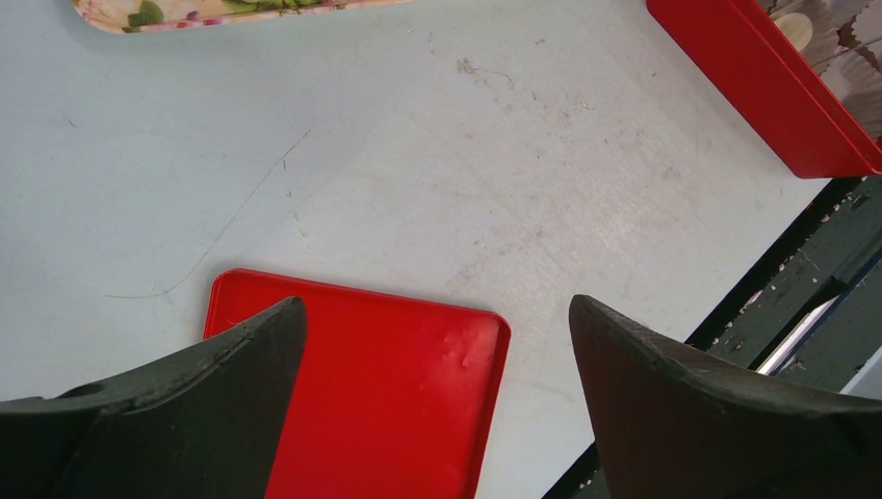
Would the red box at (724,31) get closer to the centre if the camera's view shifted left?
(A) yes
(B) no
(B) no
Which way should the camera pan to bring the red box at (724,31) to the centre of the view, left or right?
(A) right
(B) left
(A) right
